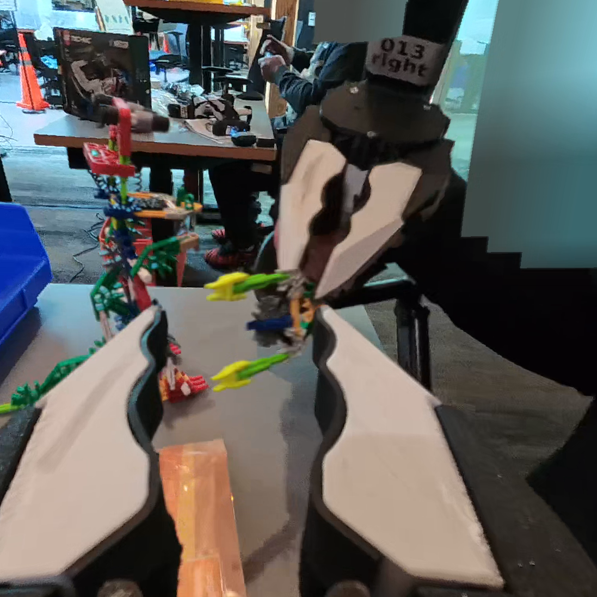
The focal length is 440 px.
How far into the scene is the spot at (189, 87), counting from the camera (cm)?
219.3
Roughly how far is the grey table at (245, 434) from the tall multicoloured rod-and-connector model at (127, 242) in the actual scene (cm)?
16.5
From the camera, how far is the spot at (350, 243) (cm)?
22.3
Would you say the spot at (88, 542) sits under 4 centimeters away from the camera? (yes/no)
no
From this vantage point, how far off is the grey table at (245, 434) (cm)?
32.4
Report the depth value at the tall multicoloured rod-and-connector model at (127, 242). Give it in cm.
28.9
